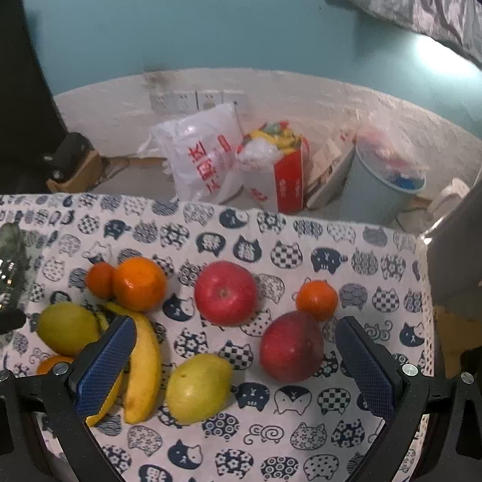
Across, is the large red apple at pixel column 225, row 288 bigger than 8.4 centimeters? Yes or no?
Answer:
no
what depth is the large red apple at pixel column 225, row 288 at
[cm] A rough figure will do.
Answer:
24
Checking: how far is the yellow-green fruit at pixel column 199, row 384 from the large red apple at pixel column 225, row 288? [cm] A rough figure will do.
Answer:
10
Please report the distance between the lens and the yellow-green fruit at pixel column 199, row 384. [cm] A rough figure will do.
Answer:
19
